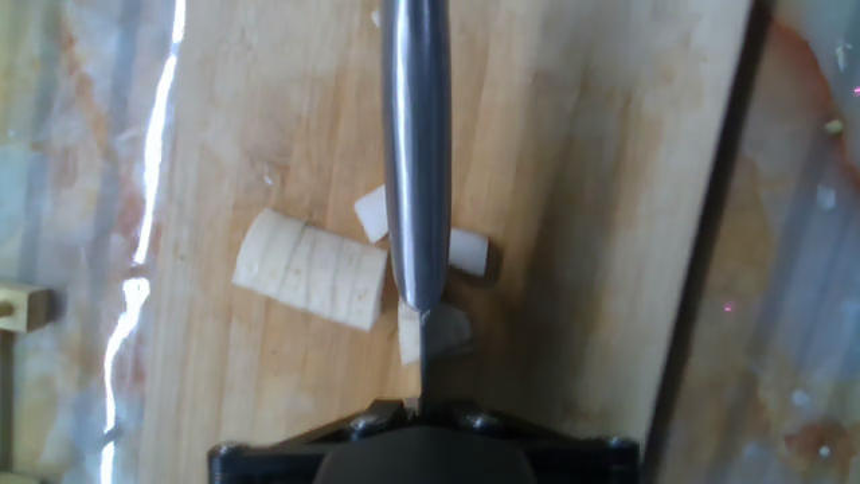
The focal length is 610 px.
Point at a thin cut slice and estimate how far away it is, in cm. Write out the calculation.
Pixel: (329, 242)
Opposite edges: (316, 313), (329, 235)
Size in pixels = √((329 − 316)² + (313 − 235)²) = 79 px
Actual size ≈ 3.4 cm
Depth = focal length × actual size / size in pixels = 610 × 3.4 / 79 = 26.3 cm
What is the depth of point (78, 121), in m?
0.302
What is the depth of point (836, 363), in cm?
26.8
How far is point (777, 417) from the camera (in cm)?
27.5
